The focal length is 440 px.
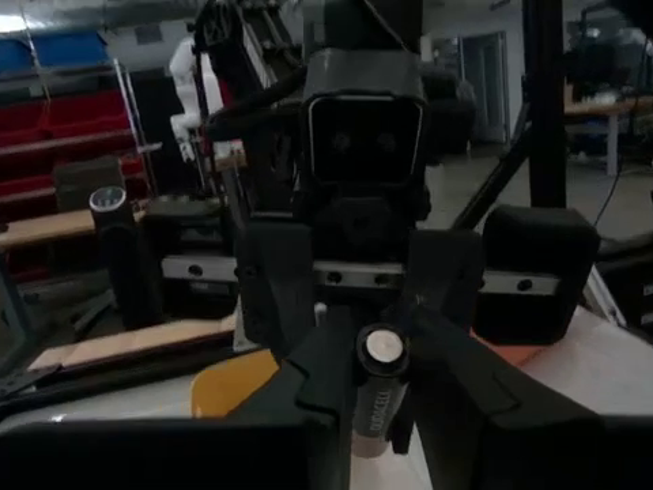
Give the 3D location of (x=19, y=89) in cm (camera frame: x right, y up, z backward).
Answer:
(-226.0, 114.9, -329.1)

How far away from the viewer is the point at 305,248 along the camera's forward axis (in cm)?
16.9

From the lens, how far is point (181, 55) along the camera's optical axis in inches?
95.85

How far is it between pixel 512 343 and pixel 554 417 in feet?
0.51

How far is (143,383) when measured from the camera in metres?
0.55

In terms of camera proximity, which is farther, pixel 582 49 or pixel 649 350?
pixel 582 49

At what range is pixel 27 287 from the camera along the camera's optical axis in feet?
10.19

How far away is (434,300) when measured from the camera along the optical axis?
0.16 metres

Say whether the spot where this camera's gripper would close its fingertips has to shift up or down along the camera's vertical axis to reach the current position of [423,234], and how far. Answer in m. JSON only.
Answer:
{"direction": "up", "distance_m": 0.024}

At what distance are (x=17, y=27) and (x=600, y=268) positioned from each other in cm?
443.8

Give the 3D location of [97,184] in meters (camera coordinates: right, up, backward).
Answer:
(-1.653, 0.437, -3.217)

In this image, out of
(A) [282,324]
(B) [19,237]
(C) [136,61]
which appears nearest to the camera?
(A) [282,324]

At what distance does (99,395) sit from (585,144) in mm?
5508

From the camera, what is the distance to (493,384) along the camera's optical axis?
0.07 meters

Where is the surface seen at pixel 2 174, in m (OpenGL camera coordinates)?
(-2.420, 0.523, -3.331)

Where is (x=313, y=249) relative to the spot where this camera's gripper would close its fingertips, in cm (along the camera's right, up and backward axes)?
(-1.8, 1.8, -7.0)

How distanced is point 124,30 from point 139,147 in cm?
107.3

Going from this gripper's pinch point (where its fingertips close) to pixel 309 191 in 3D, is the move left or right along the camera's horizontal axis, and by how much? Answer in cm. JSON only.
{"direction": "left", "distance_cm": 2.0}

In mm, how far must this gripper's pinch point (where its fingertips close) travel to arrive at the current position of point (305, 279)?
61

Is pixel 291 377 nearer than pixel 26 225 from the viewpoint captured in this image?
Yes

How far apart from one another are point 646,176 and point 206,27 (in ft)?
16.27

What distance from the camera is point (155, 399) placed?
51.5cm

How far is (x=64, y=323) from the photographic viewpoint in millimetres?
3173

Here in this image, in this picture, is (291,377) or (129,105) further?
(129,105)

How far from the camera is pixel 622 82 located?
4.58 meters

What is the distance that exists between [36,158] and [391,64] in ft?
12.78

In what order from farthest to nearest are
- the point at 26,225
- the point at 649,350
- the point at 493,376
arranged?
the point at 26,225
the point at 649,350
the point at 493,376
